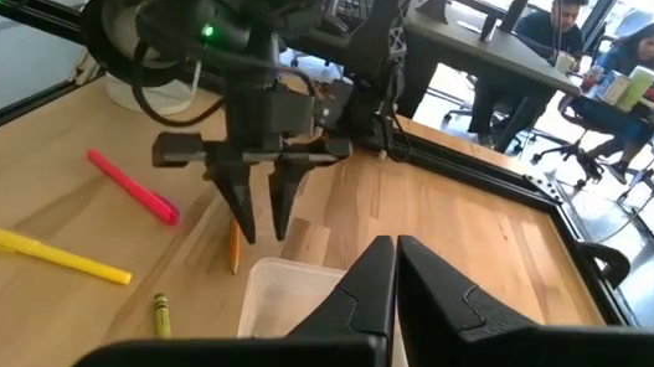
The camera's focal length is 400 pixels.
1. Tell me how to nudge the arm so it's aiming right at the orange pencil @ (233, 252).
left: 0.127 meters; down: 0.141 meters
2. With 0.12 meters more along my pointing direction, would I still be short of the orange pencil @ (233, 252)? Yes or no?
yes
